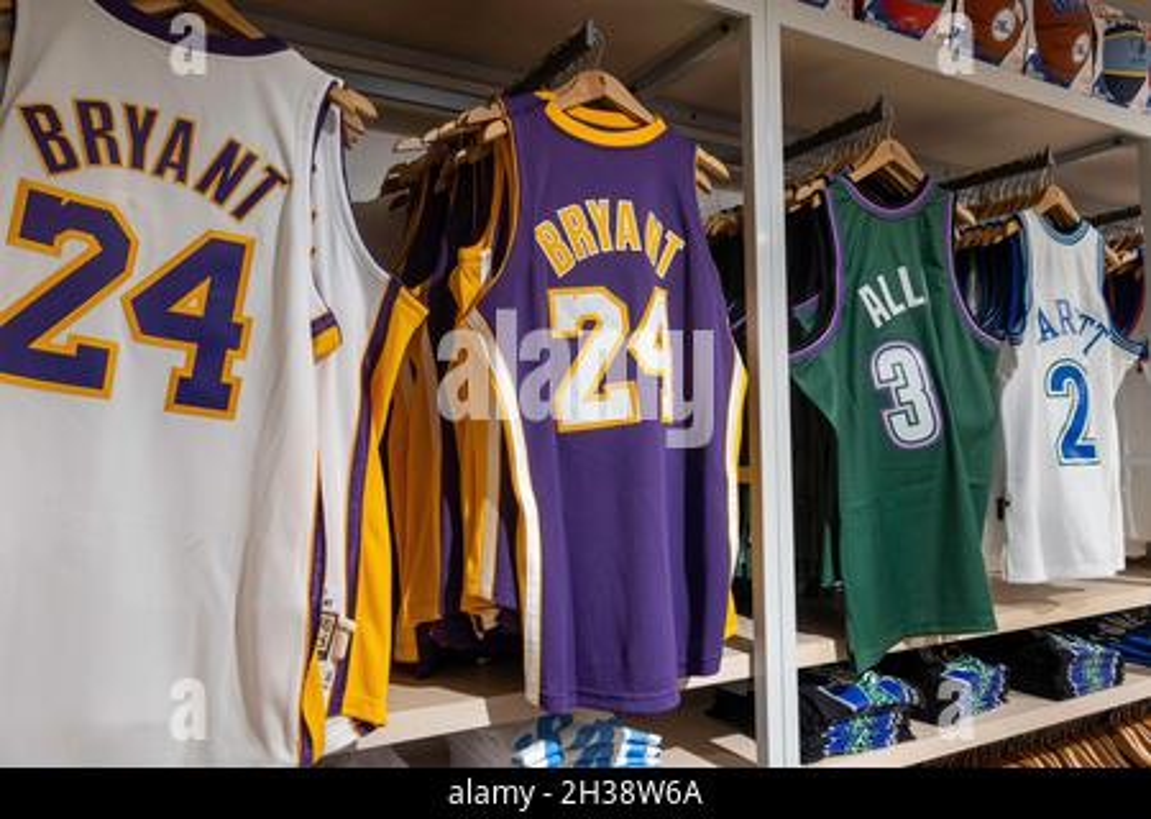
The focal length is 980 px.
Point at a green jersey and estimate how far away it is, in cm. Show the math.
Pixel: (906, 423)
Edge pixels: (891, 208), (922, 633)
Apparent size = sqrt((922 - 891)^2 + (633 - 208)^2) = 426 px
Physical size: about 68.9 cm
Depth = focal length * physical size / apparent size = 980 * 68.9 / 426 = 158.5 cm
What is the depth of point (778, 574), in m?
1.409
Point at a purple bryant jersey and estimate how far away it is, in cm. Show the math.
Pixel: (615, 410)
Edge pixels: (604, 119), (635, 712)
Apparent size = sqrt((635 - 604)^2 + (712 - 119)^2) = 594 px
Physical size: about 80.6 cm
Depth = focal length * physical size / apparent size = 980 * 80.6 / 594 = 133.0 cm
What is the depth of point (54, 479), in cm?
105.7
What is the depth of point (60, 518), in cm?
105.7
